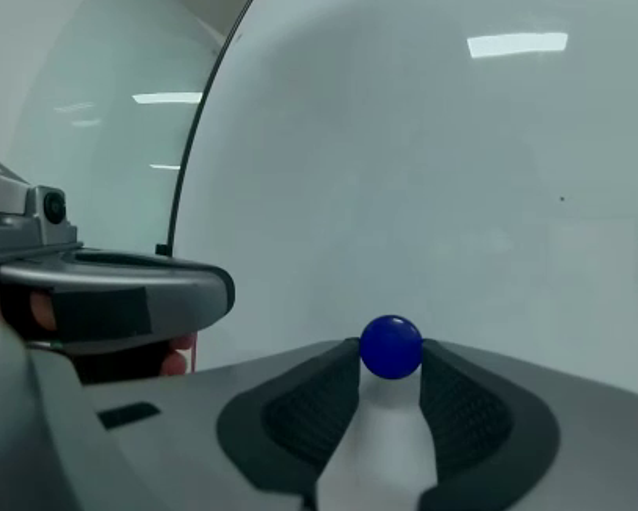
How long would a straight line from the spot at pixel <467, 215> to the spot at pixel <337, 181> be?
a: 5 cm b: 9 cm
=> b
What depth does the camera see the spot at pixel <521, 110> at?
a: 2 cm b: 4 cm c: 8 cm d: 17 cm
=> c
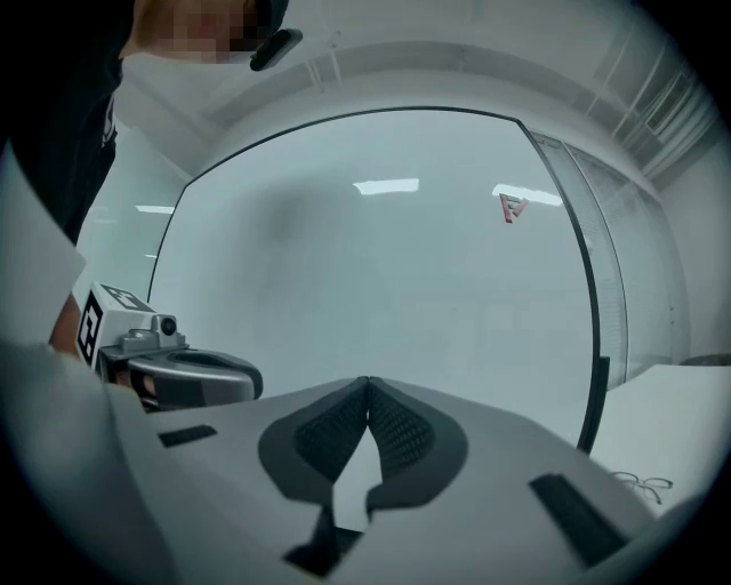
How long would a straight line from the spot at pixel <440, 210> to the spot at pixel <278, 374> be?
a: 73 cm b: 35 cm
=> b
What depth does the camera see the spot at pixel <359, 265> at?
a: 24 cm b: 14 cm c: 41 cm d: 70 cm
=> a
